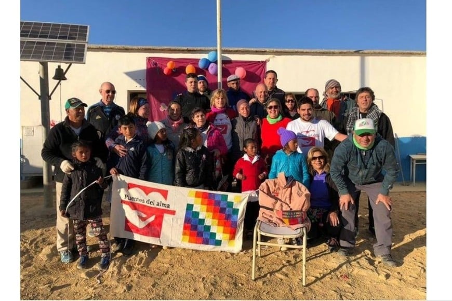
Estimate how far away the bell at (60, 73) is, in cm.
537.1
